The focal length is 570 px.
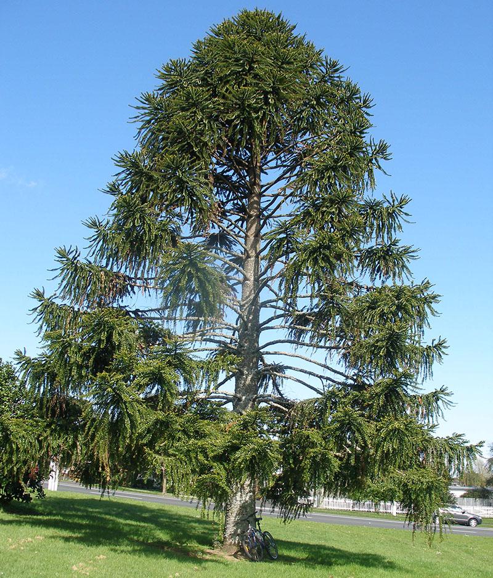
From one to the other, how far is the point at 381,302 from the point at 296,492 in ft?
15.0

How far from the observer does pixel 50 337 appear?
480 inches

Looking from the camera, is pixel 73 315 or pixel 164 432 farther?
pixel 73 315

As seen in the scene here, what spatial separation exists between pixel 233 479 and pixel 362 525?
60.7ft

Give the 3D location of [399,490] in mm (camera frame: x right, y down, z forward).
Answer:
(3145, 4162, 11773)

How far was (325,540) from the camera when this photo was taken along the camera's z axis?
19.1m

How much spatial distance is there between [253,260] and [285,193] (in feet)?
7.30

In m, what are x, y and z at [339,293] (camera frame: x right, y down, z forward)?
(2.12, 0.09, 12.94)

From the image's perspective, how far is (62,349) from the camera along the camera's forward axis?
12.0 m

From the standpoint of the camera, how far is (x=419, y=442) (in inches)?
455

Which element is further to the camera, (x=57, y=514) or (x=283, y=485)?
(x=57, y=514)

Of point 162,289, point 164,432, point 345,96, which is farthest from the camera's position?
point 345,96

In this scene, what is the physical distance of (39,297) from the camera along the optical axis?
13445mm

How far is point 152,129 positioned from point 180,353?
271 inches

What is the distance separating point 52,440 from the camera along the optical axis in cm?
1210

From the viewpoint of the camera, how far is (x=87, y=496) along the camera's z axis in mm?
25484

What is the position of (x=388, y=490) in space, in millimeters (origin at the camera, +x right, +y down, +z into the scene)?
(3067, 4358, 12328)

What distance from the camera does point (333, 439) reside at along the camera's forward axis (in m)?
11.4

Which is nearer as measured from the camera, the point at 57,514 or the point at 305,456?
the point at 305,456

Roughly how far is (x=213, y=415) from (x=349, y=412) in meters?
2.97

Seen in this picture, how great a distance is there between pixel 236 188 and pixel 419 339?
706 cm

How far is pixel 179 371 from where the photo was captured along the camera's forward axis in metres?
11.9

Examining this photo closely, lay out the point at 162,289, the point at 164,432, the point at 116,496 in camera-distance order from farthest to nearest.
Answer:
the point at 116,496 → the point at 162,289 → the point at 164,432
